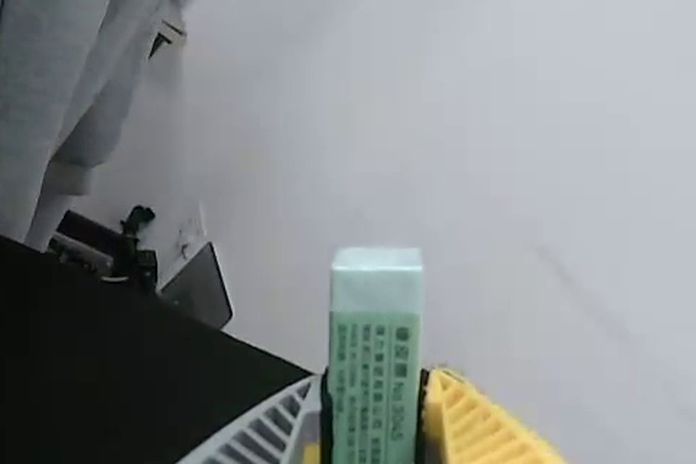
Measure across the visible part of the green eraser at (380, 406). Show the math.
True size ≈ 1.6 cm
Endpoints: (332, 405), (418, 408)
Size in the image = √((418 − 332)² + (408 − 405)²) = 86 px
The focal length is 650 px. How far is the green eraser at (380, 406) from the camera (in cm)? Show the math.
Depth = focal length × true size / size in the image = 650 × 1.6 / 86 = 12.1 cm
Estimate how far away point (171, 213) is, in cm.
145.7
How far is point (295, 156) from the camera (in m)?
1.252
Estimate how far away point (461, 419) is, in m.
0.114
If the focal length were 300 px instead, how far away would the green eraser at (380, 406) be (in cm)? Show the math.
Depth = focal length × true size / size in the image = 300 × 1.6 / 86 = 5.6 cm
